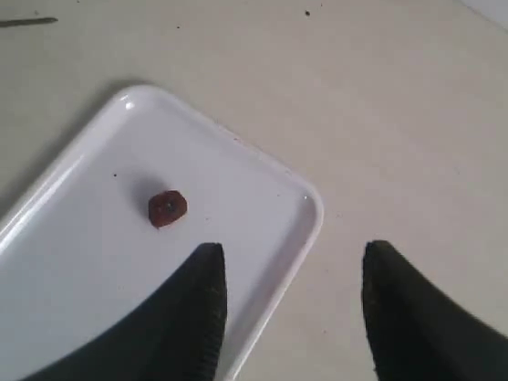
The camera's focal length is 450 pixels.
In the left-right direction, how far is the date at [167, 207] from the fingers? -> Just about 0.087 metres to the left.
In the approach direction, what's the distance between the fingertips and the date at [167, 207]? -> About 0.188 metres along the axis.
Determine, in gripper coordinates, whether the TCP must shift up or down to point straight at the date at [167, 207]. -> It's down.
